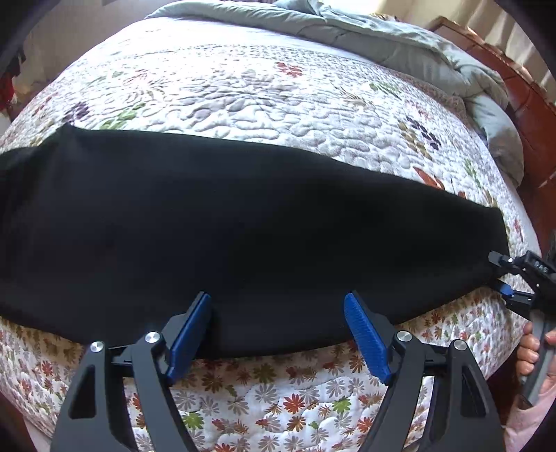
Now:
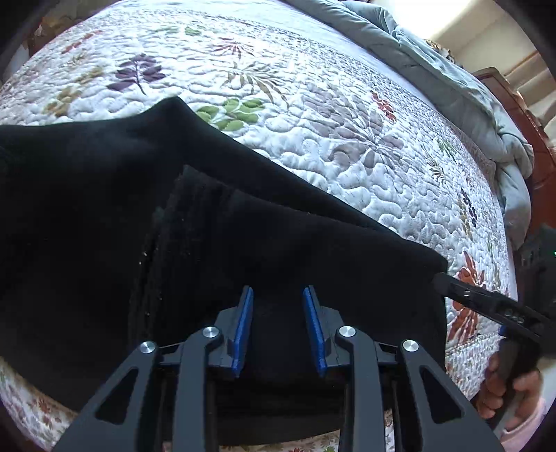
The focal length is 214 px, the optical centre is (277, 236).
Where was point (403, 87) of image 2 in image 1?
[331, 54]
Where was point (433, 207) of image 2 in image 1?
[340, 126]
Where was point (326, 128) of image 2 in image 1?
[194, 99]
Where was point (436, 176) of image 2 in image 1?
[354, 105]
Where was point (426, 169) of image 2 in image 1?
[334, 101]
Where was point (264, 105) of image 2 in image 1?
[146, 104]
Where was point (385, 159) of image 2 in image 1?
[263, 101]
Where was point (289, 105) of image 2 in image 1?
[165, 96]
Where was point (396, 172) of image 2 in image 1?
[276, 107]
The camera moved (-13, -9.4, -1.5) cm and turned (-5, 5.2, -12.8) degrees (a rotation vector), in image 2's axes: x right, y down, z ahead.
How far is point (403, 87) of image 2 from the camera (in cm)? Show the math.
In image 1: (331, 54)
Lens distortion: too large to triangulate
Estimated depth: about 43.3 cm
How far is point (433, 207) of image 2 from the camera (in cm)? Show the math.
In image 1: (340, 126)
Lens distortion: too large to triangulate
Estimated depth: about 23.6 cm
